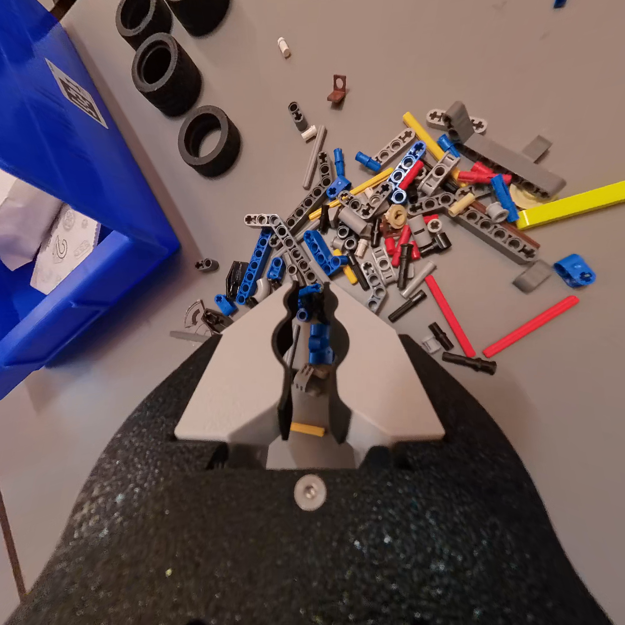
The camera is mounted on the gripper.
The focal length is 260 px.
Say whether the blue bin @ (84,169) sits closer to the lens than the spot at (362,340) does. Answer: no
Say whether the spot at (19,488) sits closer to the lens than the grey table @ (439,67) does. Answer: no
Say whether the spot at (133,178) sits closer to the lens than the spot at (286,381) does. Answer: no
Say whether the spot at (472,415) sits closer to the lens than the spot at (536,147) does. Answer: yes
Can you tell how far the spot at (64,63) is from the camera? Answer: 7.9 in
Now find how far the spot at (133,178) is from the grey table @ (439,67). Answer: 8.3 in
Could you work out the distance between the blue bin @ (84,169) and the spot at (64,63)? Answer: 5.7 in
